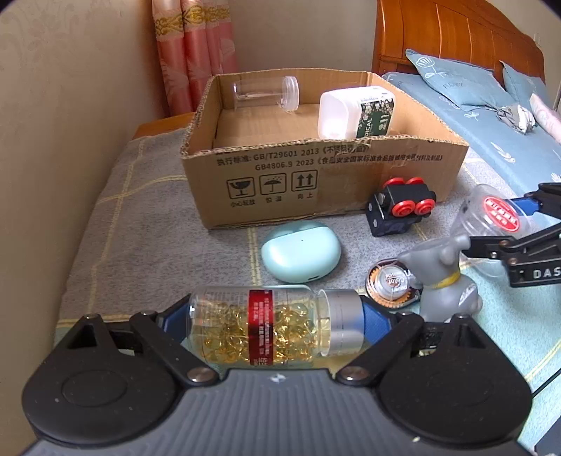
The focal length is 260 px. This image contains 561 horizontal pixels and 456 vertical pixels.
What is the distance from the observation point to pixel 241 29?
0.935 metres

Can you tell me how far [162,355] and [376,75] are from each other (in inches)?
16.97

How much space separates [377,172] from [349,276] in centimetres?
8.7

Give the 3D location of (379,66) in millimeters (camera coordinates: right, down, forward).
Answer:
(494, -820, 1007)

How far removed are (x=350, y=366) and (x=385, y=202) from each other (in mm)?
156

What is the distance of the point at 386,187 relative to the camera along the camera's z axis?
0.628ft

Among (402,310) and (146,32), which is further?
(146,32)

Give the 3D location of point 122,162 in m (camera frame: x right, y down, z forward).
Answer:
(-0.216, -0.102, 0.310)

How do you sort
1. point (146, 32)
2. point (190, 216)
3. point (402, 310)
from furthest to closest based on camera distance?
point (146, 32) → point (190, 216) → point (402, 310)

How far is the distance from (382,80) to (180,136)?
12.13 inches

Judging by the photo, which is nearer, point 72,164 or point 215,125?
point 72,164

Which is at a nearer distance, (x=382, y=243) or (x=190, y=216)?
(x=382, y=243)

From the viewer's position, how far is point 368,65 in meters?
1.143

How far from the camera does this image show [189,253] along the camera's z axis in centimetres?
20.7

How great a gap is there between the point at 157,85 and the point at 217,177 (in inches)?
22.64

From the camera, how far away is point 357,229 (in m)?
0.225

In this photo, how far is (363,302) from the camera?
0.123 meters

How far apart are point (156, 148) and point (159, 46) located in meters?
0.373

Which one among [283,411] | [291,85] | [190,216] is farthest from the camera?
[291,85]

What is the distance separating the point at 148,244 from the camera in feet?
0.706

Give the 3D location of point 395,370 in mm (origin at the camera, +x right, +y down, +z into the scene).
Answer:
(30, 34, 56)

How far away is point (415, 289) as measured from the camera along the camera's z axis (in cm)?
17.5

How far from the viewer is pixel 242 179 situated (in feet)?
0.611
